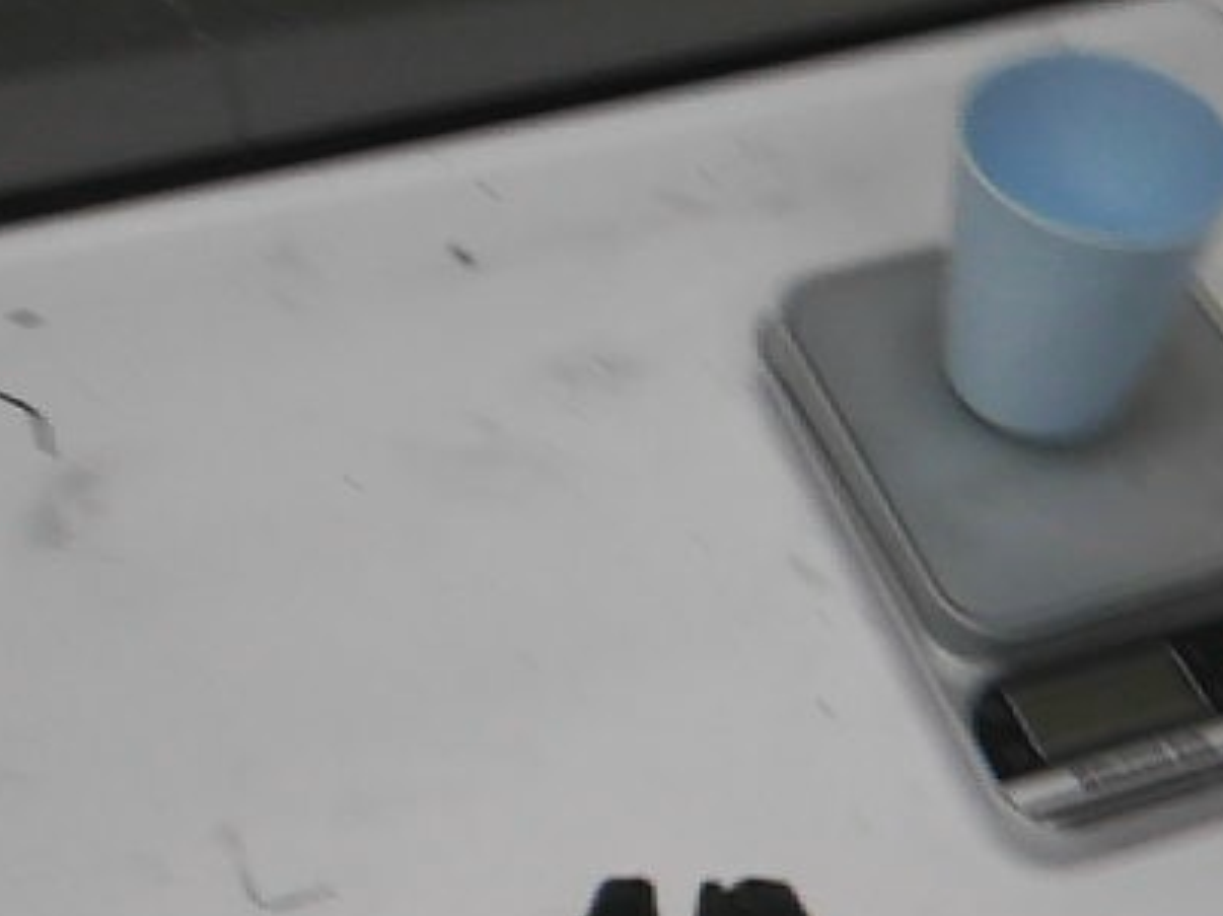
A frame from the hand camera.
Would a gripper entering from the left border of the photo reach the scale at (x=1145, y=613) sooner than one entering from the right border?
No.
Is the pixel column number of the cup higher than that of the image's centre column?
Yes.
